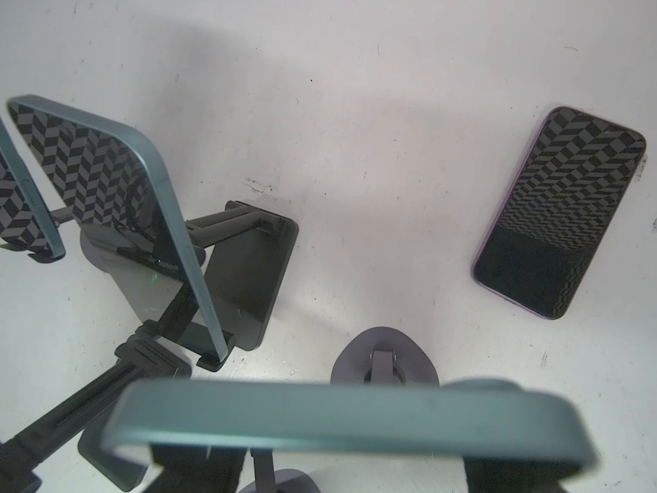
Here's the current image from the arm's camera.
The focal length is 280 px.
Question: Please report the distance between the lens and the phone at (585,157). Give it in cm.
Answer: Close to 21.5 centimeters.

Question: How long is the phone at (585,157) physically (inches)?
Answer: Somewhere around 5.9 inches.

